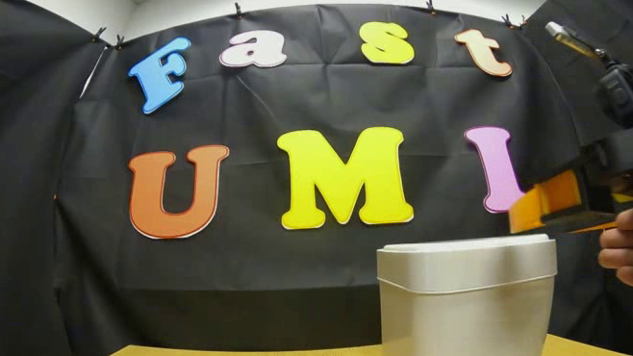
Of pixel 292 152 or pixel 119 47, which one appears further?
pixel 119 47

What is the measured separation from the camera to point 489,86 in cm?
89.8

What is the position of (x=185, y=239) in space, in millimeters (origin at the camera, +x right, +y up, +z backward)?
(-313, -155, -670)

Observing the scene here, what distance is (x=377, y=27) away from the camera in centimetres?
97.9

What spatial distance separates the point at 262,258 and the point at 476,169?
0.630 metres

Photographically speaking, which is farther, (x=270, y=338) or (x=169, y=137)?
(x=169, y=137)

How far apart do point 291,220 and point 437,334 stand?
51.1 cm

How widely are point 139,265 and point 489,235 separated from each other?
0.900m

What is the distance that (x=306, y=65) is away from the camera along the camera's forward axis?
0.886m

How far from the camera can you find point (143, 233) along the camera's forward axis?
0.667 meters

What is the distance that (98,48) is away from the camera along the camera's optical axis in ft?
2.871

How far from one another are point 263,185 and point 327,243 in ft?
0.729

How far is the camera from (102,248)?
63.0 cm

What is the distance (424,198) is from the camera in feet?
2.430

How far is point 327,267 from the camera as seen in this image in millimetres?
663

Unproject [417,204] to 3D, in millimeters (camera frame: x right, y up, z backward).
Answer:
(250, -66, -734)

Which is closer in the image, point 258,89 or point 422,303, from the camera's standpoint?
point 422,303

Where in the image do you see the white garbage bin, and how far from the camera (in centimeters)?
[465,324], 22.0 centimeters
